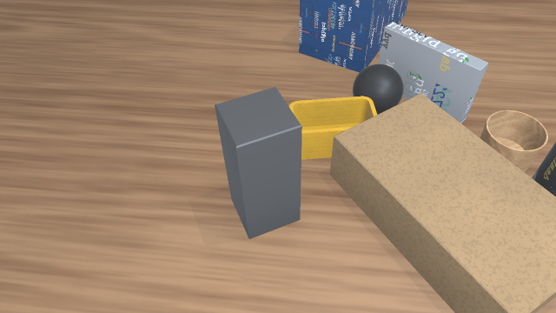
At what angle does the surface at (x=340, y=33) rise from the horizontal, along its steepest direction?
90°.

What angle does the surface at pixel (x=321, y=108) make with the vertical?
0°.

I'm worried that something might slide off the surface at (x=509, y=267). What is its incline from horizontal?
0°.

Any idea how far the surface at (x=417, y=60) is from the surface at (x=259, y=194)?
19 cm.

